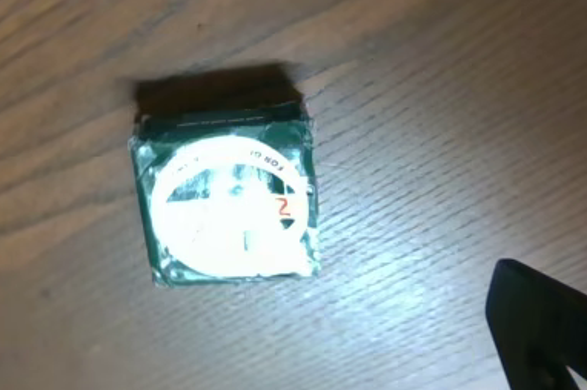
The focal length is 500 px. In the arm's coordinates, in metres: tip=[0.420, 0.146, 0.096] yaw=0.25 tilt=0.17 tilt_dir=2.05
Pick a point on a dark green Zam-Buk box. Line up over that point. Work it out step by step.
Dark green Zam-Buk box: at (223, 169)
Spot straight below the gripper: (231, 177)
Error right in the image ≈ -0.002 m
Error up in the image ≈ 0.003 m
Image right, in the arm's axes = (cos(yaw), sin(yaw)) = (cos(0.25), sin(0.25)) = (0.969, 0.247)
Image up, in the arm's axes = (-sin(yaw), cos(yaw)) = (-0.247, 0.969)
Move = error right × image right + error up × image up = -0.002 × (0.969, 0.247) + 0.003 × (-0.247, 0.969) = (-0.003, 0.002) m
Goal = tip + move = (0.420, 0.146) + (-0.003, 0.002) = (0.417, 0.148) m
Distance to move = √((-0.003)² + 0.002²) = 0.004 m
Lined up before moving (within 0.02 m)? 0.004 < 0.02, so yes
